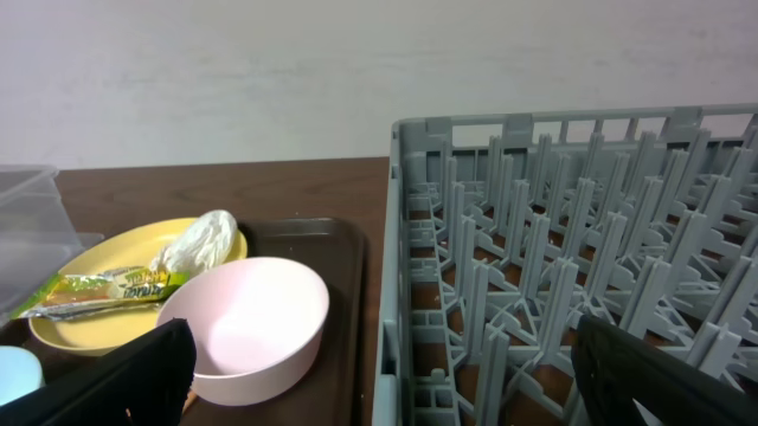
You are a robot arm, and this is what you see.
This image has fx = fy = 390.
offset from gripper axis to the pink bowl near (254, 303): left 10 centimeters and down 13 centimeters
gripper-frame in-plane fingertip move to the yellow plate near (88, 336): left 24 centimeters and down 15 centimeters
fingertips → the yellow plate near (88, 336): 33 centimeters
